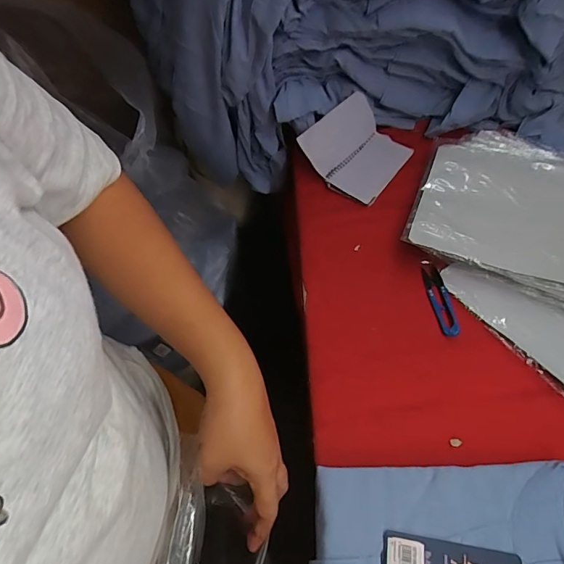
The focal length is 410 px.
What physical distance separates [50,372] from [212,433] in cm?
17.4

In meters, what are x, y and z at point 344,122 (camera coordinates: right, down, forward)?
(0.103, -0.259, 0.668)

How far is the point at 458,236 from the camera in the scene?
0.54m

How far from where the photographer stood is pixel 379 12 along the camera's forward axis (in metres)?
0.57

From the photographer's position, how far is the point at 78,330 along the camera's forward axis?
218 millimetres

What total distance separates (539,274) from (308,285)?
0.949 feet

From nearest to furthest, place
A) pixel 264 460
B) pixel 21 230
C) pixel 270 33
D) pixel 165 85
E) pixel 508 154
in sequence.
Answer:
pixel 21 230 < pixel 264 460 < pixel 270 33 < pixel 508 154 < pixel 165 85

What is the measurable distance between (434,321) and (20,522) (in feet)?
1.52

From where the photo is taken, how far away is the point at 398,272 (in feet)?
1.84

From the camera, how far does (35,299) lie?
0.20m

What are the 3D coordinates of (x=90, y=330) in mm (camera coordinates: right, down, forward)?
(-107, 28, 230)

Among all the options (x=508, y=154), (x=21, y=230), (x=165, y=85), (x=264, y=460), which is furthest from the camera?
(x=165, y=85)

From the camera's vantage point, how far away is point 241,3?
21.92 inches

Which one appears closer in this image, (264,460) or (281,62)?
(264,460)

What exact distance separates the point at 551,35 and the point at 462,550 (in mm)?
648

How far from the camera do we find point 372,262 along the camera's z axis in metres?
0.57

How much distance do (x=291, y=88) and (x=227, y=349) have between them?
47.9cm

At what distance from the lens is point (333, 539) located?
1.207ft

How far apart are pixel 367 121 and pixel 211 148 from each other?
0.29m

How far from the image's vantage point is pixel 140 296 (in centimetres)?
34.8

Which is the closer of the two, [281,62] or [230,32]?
[230,32]

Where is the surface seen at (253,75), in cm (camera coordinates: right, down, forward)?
(-4.2, -30.7, 61.6)

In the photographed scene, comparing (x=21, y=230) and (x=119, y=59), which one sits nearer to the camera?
(x=21, y=230)
